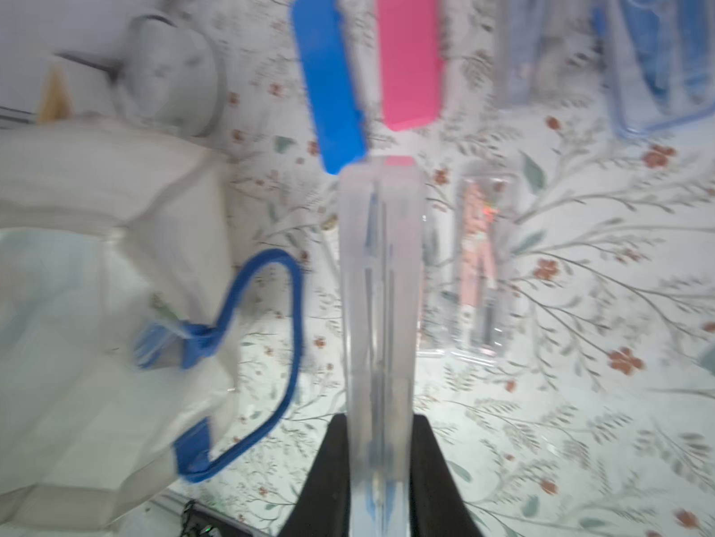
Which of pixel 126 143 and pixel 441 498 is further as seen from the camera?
pixel 126 143

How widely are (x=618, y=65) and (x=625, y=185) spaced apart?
70 mm

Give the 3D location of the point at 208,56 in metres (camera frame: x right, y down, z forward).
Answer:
(-0.179, -0.240, 0.375)

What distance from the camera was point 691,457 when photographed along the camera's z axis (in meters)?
0.186

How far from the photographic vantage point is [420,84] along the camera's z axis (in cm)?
23.3

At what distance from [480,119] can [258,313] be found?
1.096 feet

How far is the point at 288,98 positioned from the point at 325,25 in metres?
0.079

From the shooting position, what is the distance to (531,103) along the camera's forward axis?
0.670 feet

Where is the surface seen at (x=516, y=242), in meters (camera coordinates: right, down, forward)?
(0.124, -0.019, 0.223)

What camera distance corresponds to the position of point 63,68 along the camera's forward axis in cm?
50.0

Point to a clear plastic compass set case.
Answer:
(380, 288)

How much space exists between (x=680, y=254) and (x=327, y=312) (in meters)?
0.294

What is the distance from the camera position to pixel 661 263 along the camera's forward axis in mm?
179

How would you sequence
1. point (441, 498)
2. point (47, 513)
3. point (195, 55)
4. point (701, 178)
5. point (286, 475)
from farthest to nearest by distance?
1. point (286, 475)
2. point (195, 55)
3. point (47, 513)
4. point (701, 178)
5. point (441, 498)

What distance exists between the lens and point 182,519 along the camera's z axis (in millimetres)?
599

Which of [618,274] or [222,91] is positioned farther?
[222,91]

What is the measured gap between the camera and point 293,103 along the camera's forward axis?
12.83 inches

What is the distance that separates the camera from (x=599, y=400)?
0.209m
